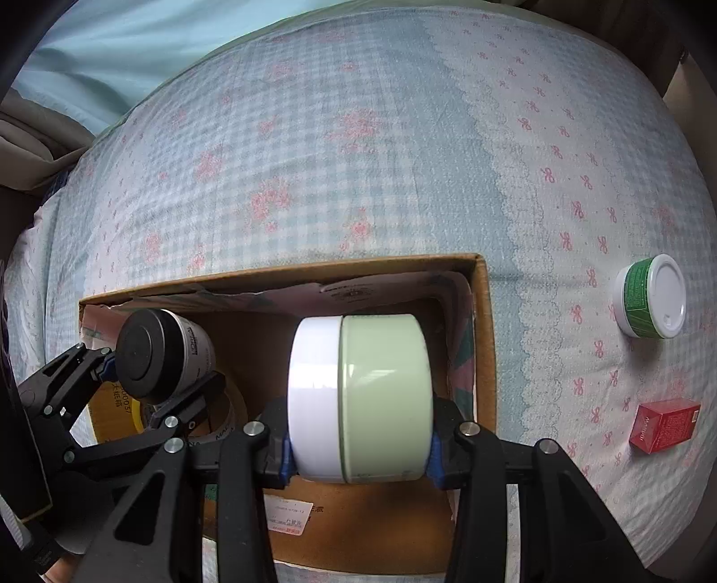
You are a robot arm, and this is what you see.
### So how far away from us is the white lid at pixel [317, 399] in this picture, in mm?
78 mm

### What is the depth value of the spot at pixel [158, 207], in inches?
10.1 in

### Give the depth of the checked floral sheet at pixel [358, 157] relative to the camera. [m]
0.209 m

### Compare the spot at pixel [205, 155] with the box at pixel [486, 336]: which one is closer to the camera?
the box at pixel [486, 336]

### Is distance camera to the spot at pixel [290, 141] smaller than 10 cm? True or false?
false

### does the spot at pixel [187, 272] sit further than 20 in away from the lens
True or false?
false

